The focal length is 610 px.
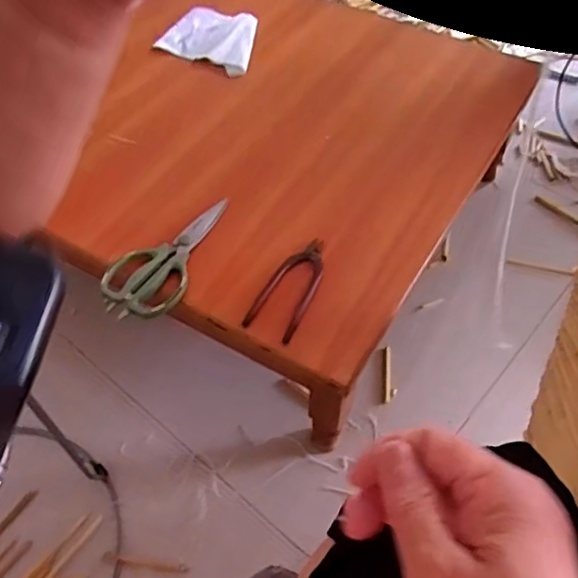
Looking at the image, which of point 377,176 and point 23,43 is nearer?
point 23,43

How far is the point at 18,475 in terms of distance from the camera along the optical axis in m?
0.805

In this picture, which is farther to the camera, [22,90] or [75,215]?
[75,215]

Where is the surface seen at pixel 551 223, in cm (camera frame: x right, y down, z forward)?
(46.0, -11.5, 107.5)

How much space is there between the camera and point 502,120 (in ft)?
2.941

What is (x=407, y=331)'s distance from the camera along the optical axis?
94.8 cm

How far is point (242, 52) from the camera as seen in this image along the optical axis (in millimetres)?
998

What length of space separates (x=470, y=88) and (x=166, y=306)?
1.923 ft

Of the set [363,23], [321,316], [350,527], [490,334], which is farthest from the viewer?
[363,23]

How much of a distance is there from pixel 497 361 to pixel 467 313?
0.097 metres

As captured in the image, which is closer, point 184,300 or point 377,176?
point 184,300

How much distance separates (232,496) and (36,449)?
26.9 centimetres

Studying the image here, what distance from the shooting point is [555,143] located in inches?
47.21

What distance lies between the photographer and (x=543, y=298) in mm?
972

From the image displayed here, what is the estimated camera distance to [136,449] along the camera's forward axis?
0.835 metres

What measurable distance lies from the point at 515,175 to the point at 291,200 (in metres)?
0.543

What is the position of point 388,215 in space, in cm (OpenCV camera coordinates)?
(12.8, -9.5, 79.2)

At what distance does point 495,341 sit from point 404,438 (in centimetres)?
74.6

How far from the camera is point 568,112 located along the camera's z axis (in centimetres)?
125.4

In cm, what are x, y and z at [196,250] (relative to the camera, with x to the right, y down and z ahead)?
(-11.2, -4.6, 74.2)

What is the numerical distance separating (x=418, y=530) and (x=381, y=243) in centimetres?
56.2

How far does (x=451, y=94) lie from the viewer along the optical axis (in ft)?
3.086

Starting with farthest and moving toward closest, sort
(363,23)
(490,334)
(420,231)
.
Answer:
1. (363,23)
2. (490,334)
3. (420,231)
